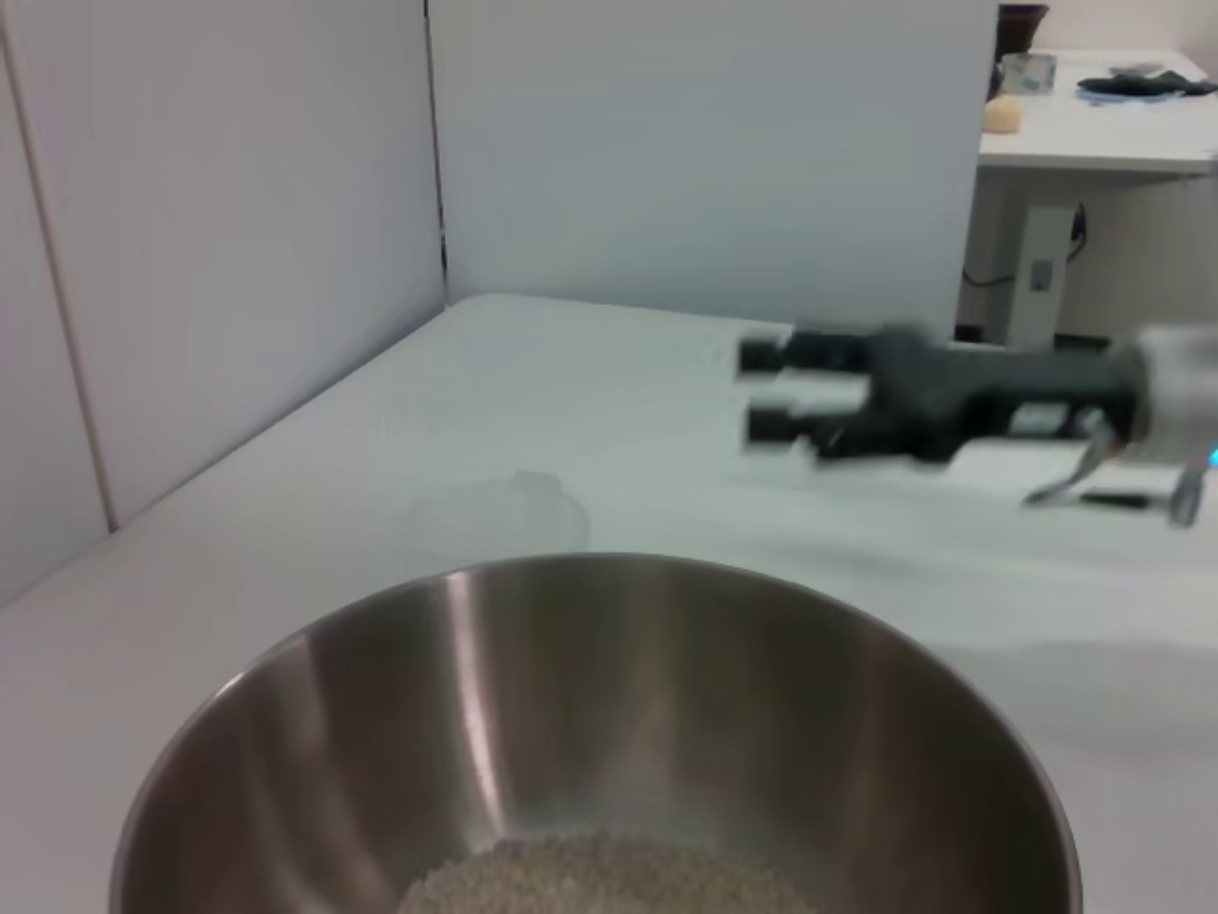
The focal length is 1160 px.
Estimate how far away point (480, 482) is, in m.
0.62
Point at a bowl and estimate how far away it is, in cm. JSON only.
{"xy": [667, 699], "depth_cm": 37.5}
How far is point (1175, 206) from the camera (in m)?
1.77
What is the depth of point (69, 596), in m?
0.52
